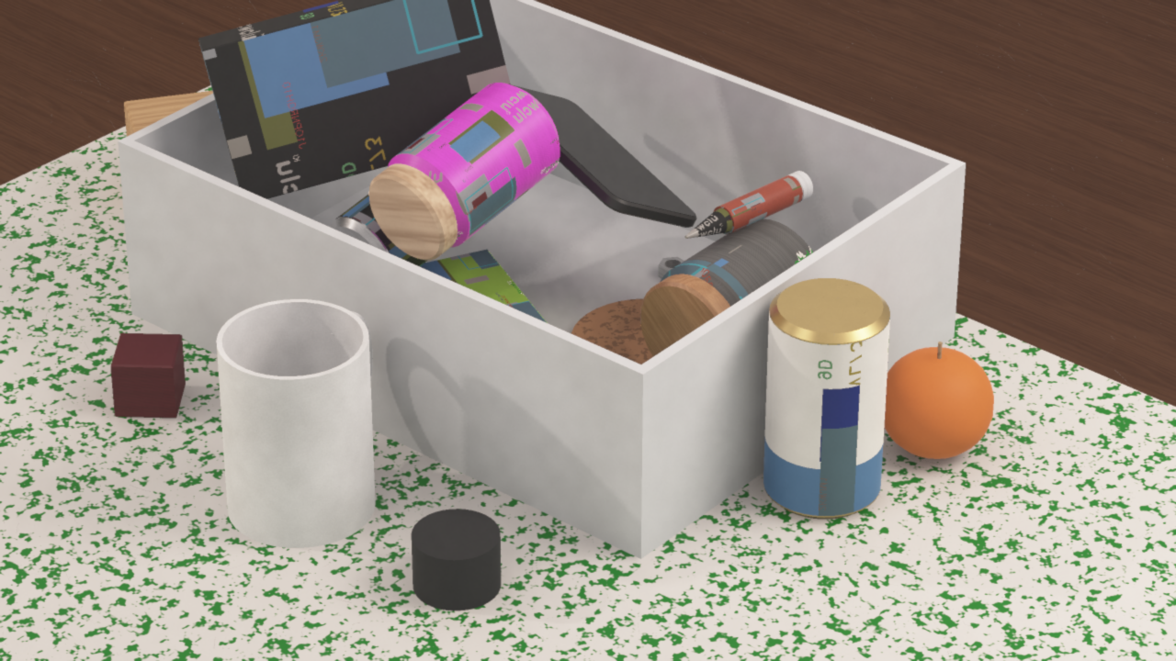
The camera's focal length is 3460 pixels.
### 3 cm wide hole, the mug pass or not
no

### How wide should I open the fingers to get around the cylinder at (456, 559), in centimeters?
I'd estimate 5 cm.

### For a two-finger grasp, how wide is the jar at (465, 171), in centimeters?
6 cm, roughly.

